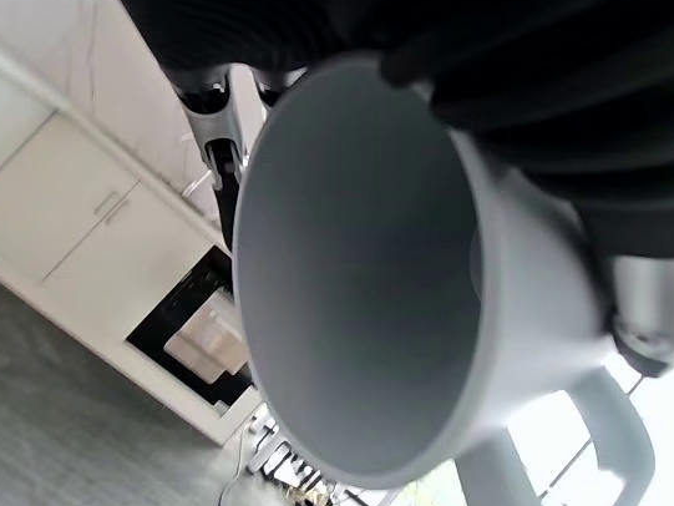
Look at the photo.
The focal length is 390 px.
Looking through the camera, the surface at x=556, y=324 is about 7.2 centimeters away.
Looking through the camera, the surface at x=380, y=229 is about 13.5 centimeters away.
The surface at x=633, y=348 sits 8.3 centimeters from the camera.
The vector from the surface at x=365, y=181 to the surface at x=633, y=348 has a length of 8.2 centimeters.
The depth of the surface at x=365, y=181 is 12.5 centimeters.
